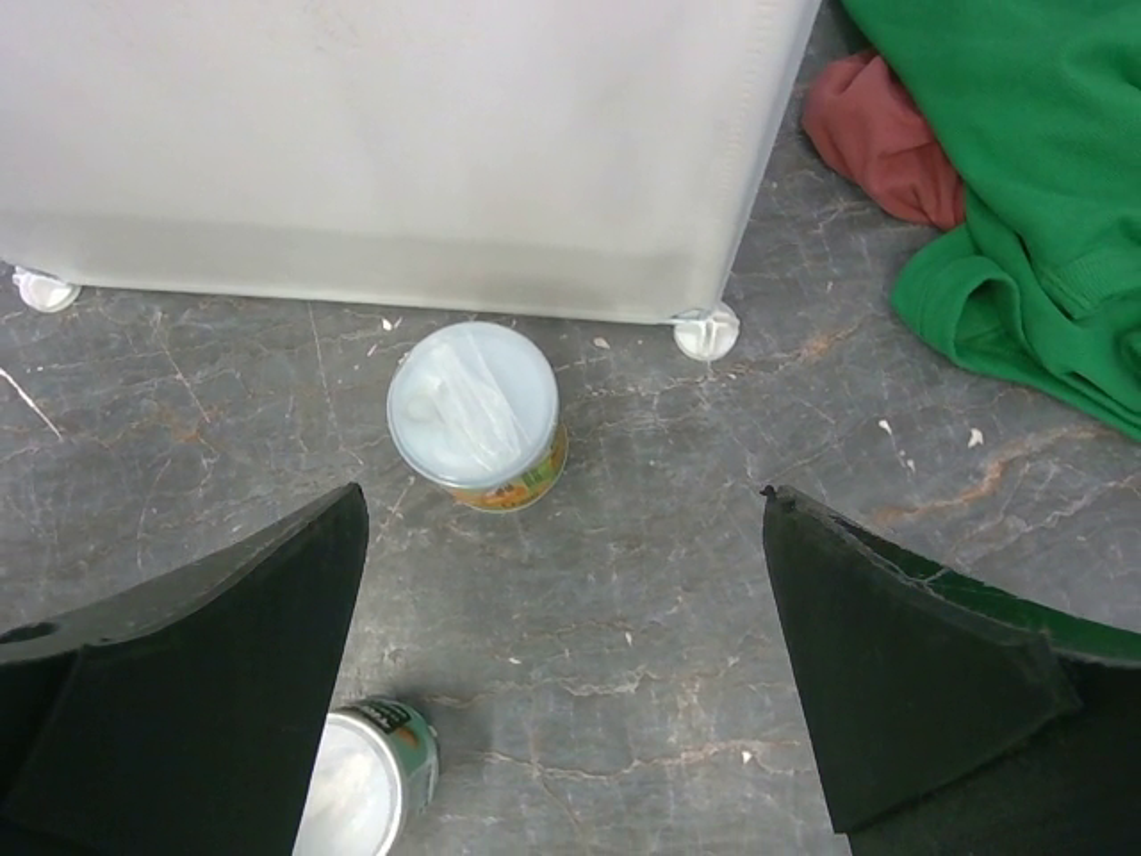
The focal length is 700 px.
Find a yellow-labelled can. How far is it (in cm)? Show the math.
Location: (476, 416)
Edge pixels: (441, 485), (525, 336)
Apparent size = sqrt((525 - 441)**2 + (485 - 336)**2) = 171 px
Physical size ~ 7.5 cm
Depth = focal length * physical size / apparent size = 700 * 7.5 / 171 = 30.7 cm
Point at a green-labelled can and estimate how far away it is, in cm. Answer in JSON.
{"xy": [366, 789], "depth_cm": 27.8}
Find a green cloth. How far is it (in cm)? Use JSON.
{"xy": [1043, 198], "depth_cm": 33.8}
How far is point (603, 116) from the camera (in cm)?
22.8
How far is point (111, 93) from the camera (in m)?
0.241
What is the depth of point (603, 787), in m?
0.338
